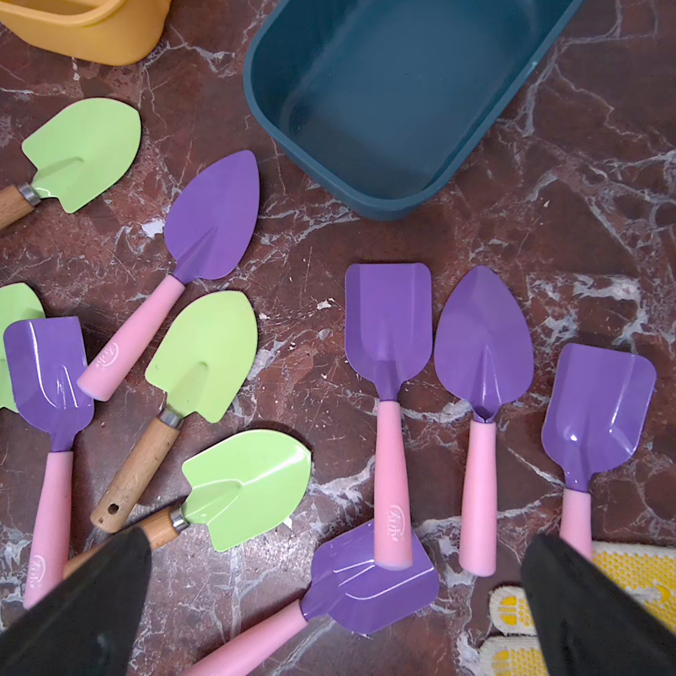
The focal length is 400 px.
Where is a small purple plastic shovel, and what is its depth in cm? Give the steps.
Position in the image: (605, 380)
Endpoints: (542, 440), (626, 461)
Size in the image = √((626 − 542)² + (461 − 440)²) = 87 px
Real size ≈ 6.2 cm
Distance from the camera = focal length × real size / size in the image = 400 × 6.2 / 87 = 28.5 cm
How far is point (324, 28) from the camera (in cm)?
32.3
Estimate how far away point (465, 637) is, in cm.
30.4
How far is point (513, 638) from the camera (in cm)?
29.7
